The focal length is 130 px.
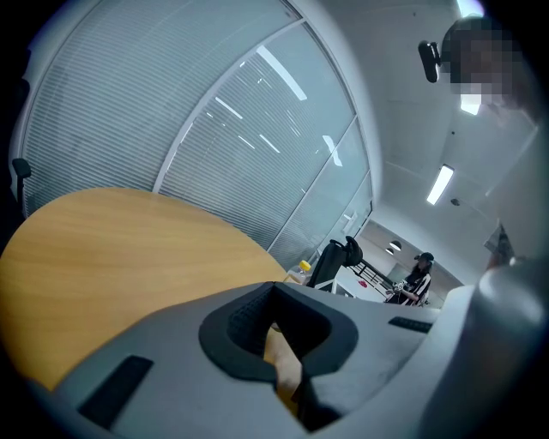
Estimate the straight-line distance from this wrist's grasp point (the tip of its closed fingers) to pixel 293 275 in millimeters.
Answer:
380

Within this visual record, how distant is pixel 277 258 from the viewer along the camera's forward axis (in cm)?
155.6

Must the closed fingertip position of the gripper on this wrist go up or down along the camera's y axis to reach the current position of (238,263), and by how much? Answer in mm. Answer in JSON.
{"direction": "down", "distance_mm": 122}

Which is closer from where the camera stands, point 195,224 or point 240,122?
point 195,224

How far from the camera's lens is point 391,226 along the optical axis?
2.91 metres

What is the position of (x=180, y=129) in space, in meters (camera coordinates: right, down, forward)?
(-0.473, -0.457, 0.493)

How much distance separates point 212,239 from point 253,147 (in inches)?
24.52

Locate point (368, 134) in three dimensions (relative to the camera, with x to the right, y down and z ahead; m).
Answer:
(1.280, -1.165, 1.335)

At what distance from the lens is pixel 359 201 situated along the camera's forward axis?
2.23 m

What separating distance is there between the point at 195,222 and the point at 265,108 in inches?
31.38

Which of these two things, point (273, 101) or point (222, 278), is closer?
point (222, 278)

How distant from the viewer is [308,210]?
1.41m

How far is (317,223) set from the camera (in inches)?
65.66

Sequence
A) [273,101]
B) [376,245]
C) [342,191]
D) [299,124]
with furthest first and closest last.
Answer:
1. [376,245]
2. [342,191]
3. [299,124]
4. [273,101]

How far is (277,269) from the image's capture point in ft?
2.13

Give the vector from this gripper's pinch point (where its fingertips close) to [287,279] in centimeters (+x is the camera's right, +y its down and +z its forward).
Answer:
(4.3, 16.4, 33.8)

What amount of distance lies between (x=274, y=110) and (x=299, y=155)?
0.41 meters

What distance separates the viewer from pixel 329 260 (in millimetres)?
604

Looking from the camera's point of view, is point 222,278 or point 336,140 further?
point 336,140

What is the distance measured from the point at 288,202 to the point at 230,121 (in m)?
0.80

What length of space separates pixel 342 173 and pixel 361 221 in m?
2.19

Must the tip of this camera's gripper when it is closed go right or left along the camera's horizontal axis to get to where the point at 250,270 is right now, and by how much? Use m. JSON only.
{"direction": "left", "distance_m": 0.102}

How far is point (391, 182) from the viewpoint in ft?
9.04

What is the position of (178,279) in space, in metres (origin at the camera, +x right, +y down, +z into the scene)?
(-0.242, 0.151, 0.270)

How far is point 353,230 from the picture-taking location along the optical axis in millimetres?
2906

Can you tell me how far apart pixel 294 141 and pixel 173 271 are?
105.8 cm

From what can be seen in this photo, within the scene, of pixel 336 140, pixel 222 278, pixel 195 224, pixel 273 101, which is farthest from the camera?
pixel 336 140
